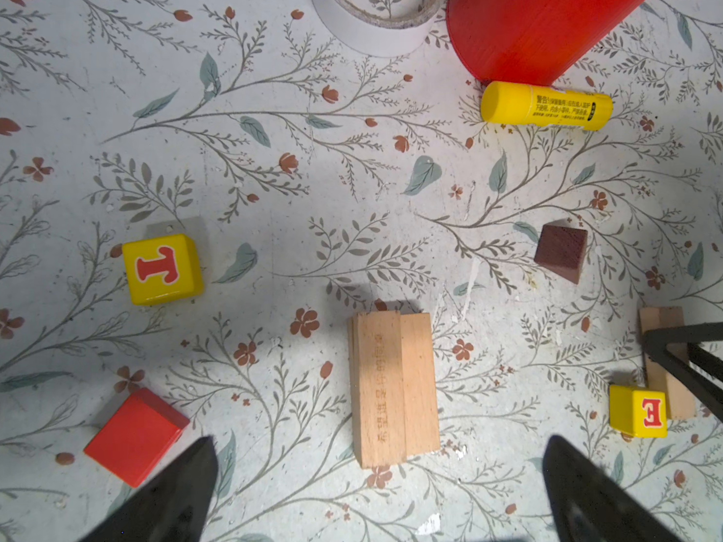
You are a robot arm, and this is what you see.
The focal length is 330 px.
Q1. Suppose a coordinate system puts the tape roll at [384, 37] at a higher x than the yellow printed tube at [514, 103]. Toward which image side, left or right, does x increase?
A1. left

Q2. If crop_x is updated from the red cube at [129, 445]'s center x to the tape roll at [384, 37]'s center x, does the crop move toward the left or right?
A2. right

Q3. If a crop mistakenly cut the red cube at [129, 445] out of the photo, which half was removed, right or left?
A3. left

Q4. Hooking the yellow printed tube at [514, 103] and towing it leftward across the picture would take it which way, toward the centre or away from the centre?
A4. toward the centre

